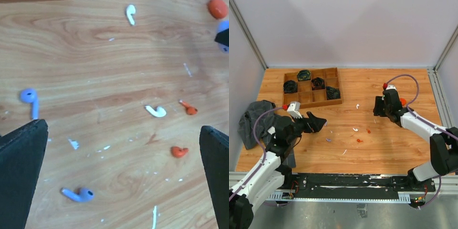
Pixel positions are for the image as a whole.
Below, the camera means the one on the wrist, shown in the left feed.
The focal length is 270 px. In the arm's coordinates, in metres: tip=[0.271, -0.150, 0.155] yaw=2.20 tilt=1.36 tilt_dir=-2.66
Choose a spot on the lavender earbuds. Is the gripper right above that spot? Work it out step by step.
Lavender earbuds: pixel (28, 100)
Where the gripper would land: (37, 165)
Gap right in the picture: about -0.022 m
Gap up in the picture: about 0.061 m
Picture right, in the arm's axes = (cos(yaw), sin(yaw)) = (cos(2.20), sin(2.20)) = (-0.589, 0.808)
Picture up, in the arm's axes = (-sin(yaw), cos(yaw)) = (-0.808, -0.589)
Move = gap right * picture right + gap up * picture up = -0.022 * (-0.589, 0.808) + 0.061 * (-0.808, -0.589) = (-0.036, -0.054) m
Goal = tip + move = (0.271, -0.150) + (-0.036, -0.054) = (0.235, -0.204) m
Distance to move = sqrt((-0.036)^2 + (-0.054)^2) = 0.065 m
Lined up (within 0.02 m)? 0.065 >= 0.02, so no
